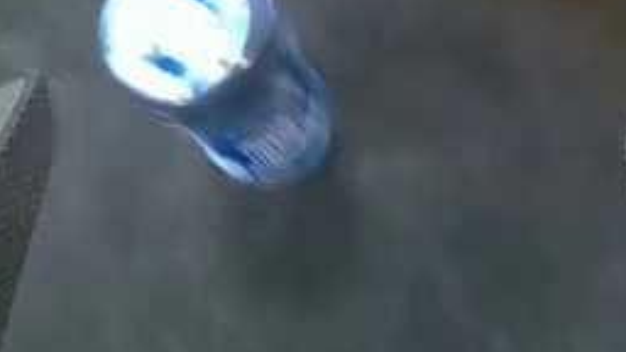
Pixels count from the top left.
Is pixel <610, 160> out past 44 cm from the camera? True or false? false
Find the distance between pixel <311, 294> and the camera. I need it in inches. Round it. 11 in
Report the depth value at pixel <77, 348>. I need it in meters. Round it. 0.29 m
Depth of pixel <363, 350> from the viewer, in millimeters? 263 mm
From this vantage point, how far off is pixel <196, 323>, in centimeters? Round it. 28 cm
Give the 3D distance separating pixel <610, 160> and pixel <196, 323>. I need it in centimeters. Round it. 15 cm
